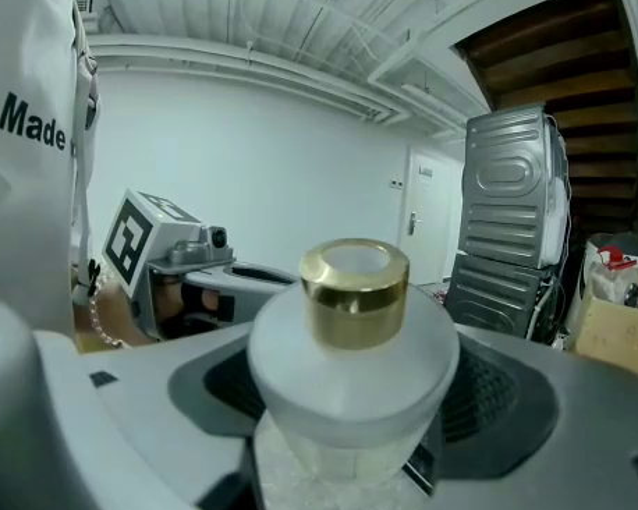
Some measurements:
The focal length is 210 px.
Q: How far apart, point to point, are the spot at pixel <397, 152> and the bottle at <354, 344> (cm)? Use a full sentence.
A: The actual distance between the spot at pixel <397, 152> and the bottle at <354, 344> is close to 298.1cm.
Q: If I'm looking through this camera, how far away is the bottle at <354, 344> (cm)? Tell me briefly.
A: Measured from the camera, the bottle at <354, 344> is 7.2cm away.
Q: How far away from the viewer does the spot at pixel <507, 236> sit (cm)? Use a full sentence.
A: The spot at pixel <507, 236> appears at a camera distance of 79.9cm.
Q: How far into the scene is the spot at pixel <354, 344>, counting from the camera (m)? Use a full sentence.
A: From where the picture was taken, the spot at pixel <354, 344> is about 0.072m away.
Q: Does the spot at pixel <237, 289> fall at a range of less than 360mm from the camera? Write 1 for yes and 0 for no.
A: 1
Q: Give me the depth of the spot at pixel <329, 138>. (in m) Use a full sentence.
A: In this image, the depth of the spot at pixel <329, 138> is roughly 2.159m.
